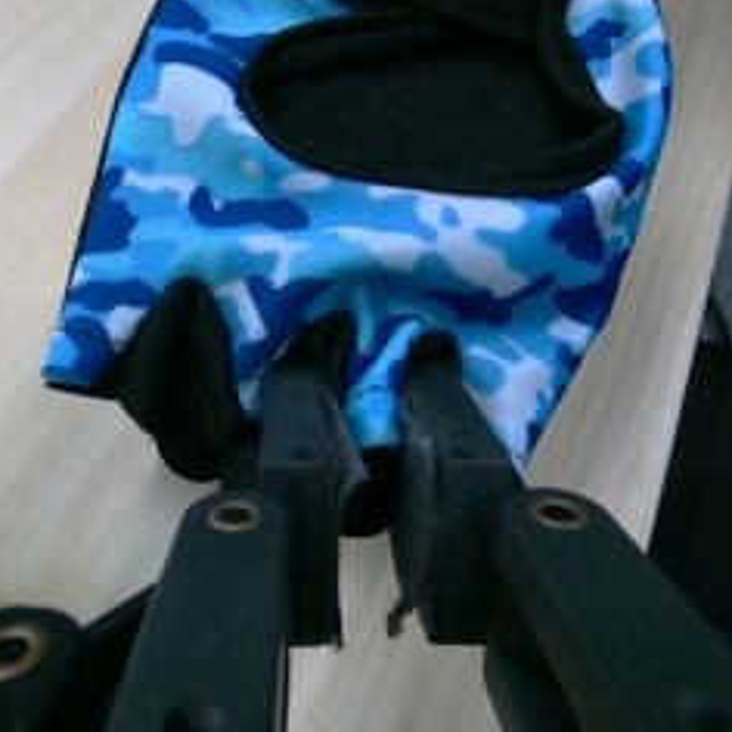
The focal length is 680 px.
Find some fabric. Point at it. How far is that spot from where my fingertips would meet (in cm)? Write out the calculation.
Where the fingertips would meet: at (358, 404), depth ≈ 11.4 cm
Fabric: at (271, 212), depth ≈ 8.6 cm
Ahead = object depth − fingertip depth = 8.6 − 11.4 = -2.8 cm
Right of the fingertips ≈ -1.3 cm
Down from the fingertips ≈ -2.6 cm
Straight-line distance = √(ahead² + right² + down²) = √((-2.8)² + (-1.3)² + (-2.6)²) = 4.0 cm
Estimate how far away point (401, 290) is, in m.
0.089
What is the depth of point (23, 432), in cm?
15.5
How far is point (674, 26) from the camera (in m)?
0.204
